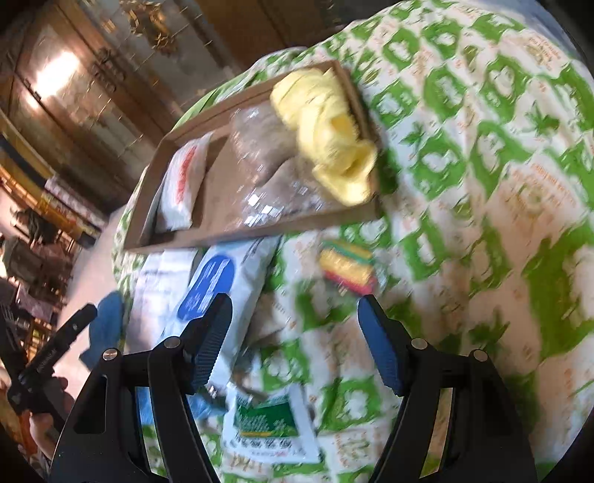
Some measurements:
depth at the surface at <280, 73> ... 9in
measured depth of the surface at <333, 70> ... 8in
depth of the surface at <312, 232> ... 7in
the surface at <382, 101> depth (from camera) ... 6in
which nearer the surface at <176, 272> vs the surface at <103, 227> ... the surface at <176, 272>
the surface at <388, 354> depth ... 3in
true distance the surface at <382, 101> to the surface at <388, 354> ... 7in
